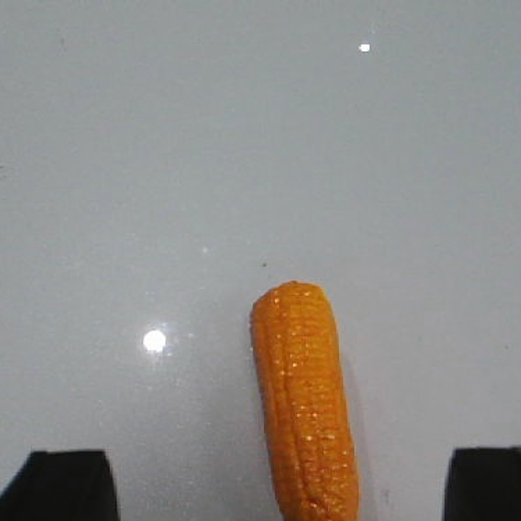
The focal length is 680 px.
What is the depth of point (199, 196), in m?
0.435
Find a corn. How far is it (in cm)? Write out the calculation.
Pixel: (291, 320)
Edges: (266, 429), (347, 417)
Apparent size = √((347 − 266)² + (429 − 417)²) = 82 px
Actual size ≈ 3.7 cm
Depth = focal length × actual size / apparent size = 680 × 3.7 / 82 = 30.7 cm
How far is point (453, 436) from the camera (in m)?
0.340
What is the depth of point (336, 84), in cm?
48.1
